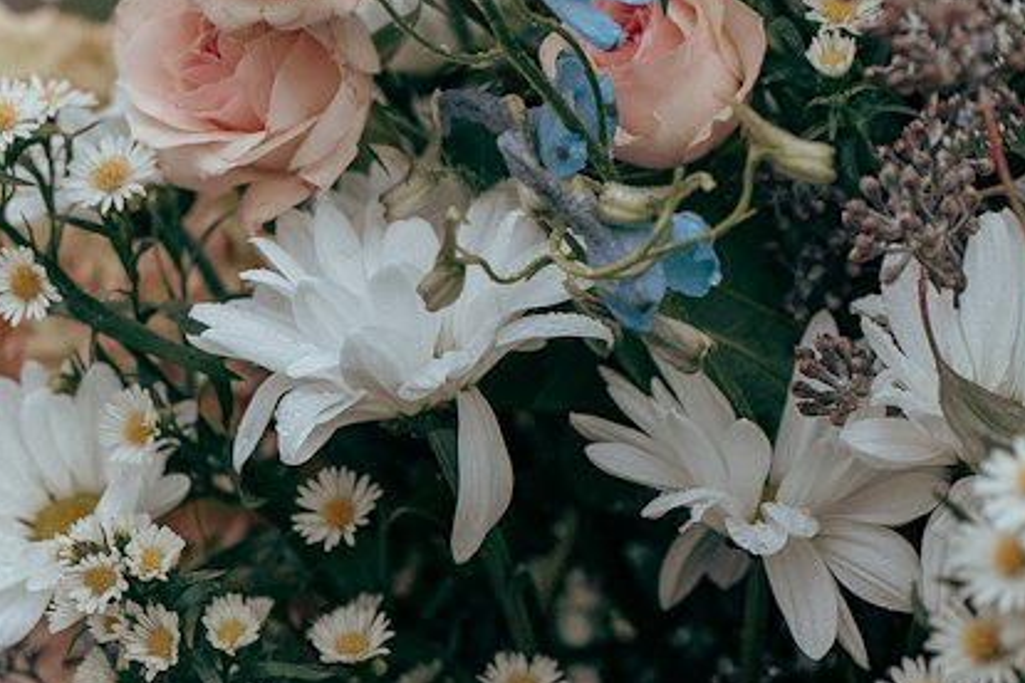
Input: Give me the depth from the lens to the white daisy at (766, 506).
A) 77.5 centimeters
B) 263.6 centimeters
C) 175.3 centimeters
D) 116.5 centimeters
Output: A
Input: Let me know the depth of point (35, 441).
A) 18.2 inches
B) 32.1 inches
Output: B
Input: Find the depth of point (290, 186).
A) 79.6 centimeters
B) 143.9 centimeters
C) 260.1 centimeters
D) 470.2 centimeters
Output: A
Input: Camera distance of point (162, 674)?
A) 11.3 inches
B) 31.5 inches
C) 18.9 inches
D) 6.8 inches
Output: B
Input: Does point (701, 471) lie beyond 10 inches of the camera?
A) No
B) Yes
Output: B
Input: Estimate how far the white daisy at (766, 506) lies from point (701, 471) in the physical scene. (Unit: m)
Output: 0.012 meters
